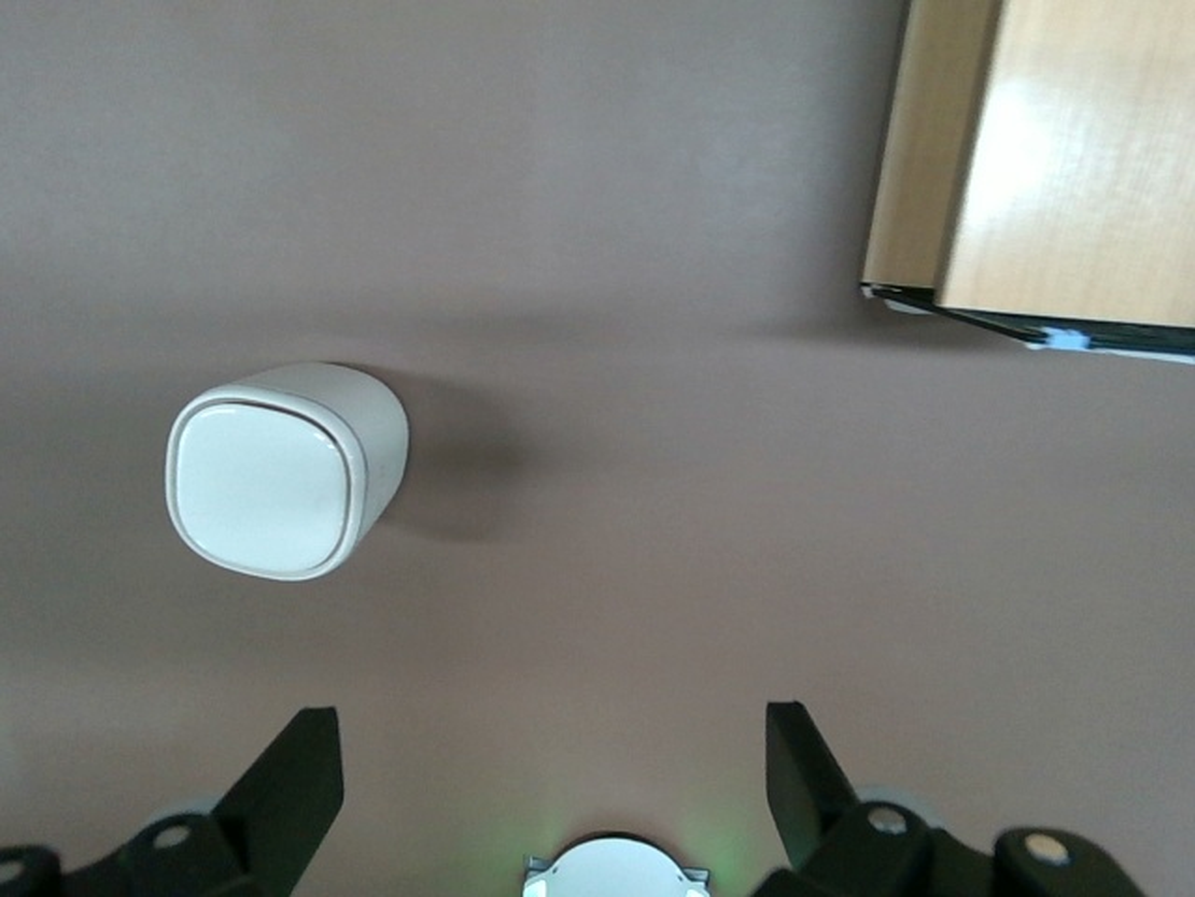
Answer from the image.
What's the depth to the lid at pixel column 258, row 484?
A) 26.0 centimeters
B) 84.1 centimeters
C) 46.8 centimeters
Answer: C) 46.8 centimeters
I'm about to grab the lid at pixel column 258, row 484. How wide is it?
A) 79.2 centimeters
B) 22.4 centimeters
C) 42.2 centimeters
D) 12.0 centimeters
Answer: D) 12.0 centimeters
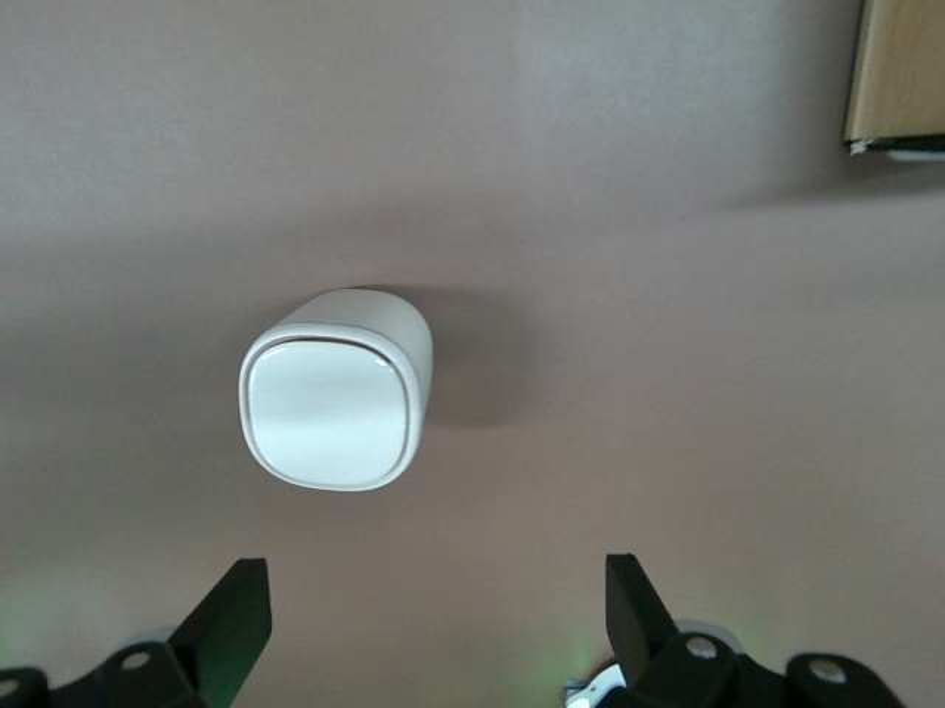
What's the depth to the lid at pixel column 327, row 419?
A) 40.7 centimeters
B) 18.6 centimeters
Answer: A) 40.7 centimeters
